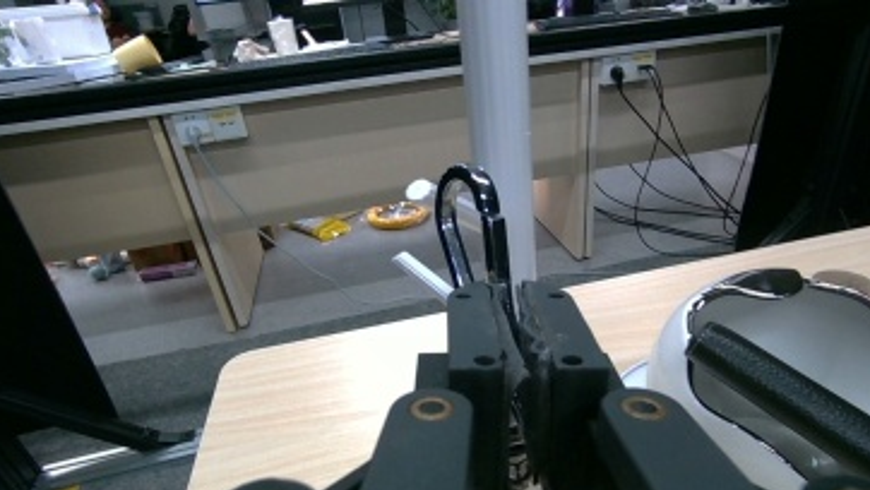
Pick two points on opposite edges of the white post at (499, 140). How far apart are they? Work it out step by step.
Actual size ≈ 1.9 cm
Endpoints: (471, 142), (531, 138)
Apparent size = √((531 - 471)² + (142 - 138)²) = 60 px
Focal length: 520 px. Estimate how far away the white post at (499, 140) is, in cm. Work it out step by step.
Distance = focal length · actual size / apparent size = 520 · 1.9 / 60 = 16.5 cm
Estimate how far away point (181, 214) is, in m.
1.477
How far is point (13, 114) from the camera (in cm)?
100.1
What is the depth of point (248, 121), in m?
1.405
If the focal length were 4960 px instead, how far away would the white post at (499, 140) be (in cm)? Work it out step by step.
Distance = focal length · actual size / apparent size = 4960 · 1.9 / 60 = 157.1 cm
